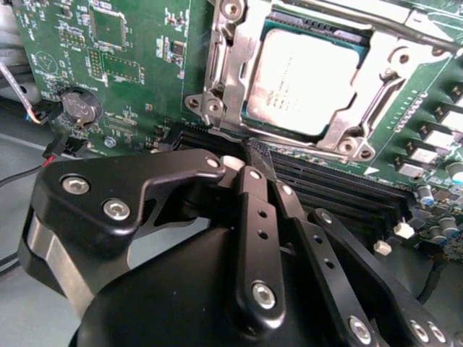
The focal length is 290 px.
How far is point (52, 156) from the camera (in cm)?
17.6
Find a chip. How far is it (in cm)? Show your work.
Location: (308, 79)
Edges: (256, 70), (352, 98)
Apparent span = √((352 − 256)² + (98 − 70)²) = 100 px
Physical span ≈ 4.4 cm
Distance = focal length × physical span ÷ apparent span = 290 × 4.4 ÷ 100 = 12.8 cm
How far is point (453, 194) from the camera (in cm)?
15.5
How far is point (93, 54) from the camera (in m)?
0.146
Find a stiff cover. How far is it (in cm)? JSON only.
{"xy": [223, 64], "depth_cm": 12.8}
